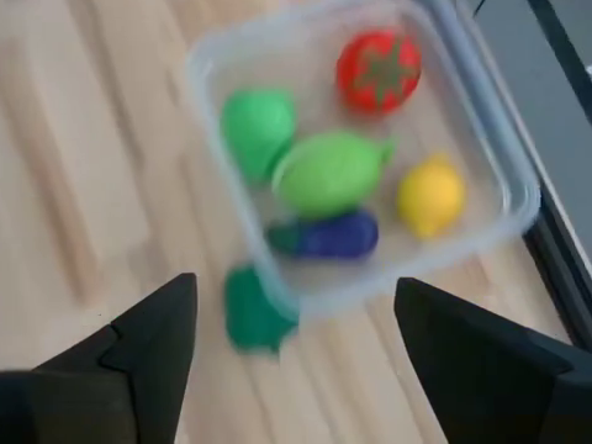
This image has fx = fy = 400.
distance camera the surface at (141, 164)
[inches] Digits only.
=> 10.8
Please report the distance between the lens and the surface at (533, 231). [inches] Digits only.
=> 12.2
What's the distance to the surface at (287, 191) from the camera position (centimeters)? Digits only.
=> 25.8
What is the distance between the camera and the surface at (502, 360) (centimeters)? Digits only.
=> 7.3
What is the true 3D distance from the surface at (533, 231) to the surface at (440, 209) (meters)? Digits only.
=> 0.094
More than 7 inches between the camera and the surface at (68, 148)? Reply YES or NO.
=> YES
